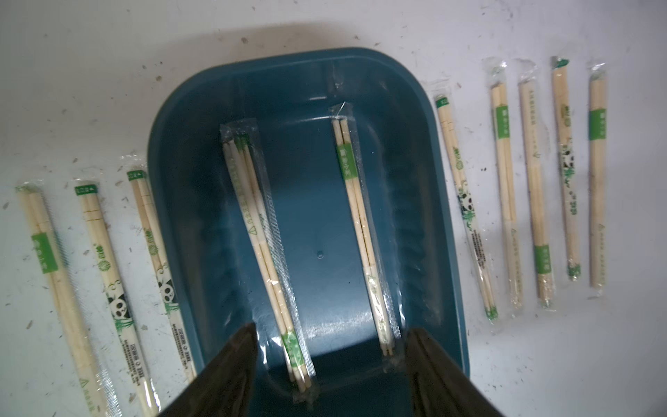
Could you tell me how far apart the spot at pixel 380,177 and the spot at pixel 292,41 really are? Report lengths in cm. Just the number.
13
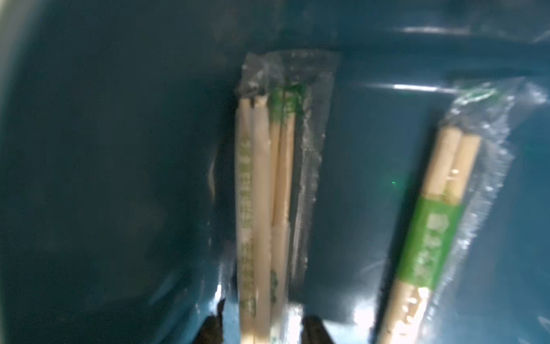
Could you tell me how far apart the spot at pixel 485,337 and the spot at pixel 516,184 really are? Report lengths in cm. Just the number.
5
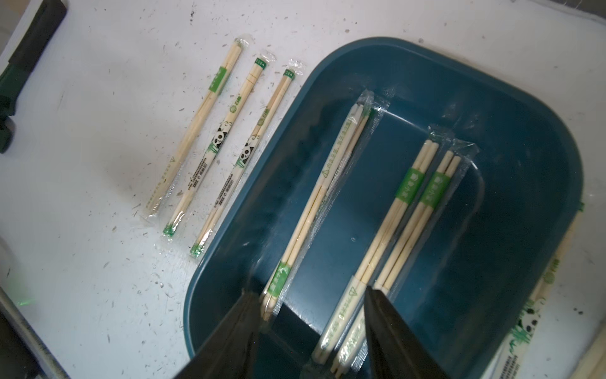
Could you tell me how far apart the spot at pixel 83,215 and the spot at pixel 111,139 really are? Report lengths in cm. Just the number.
9
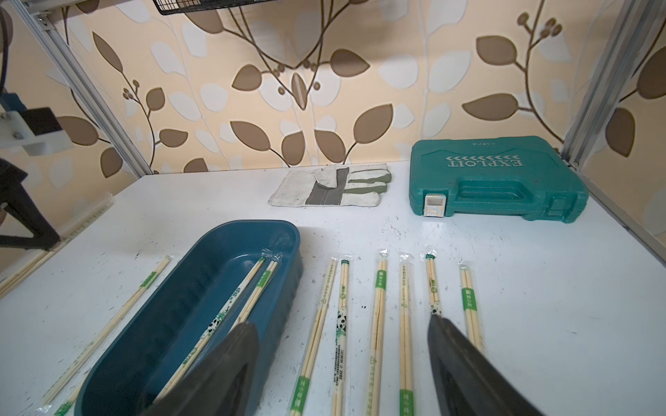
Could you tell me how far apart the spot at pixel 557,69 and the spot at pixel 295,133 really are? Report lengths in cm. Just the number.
55
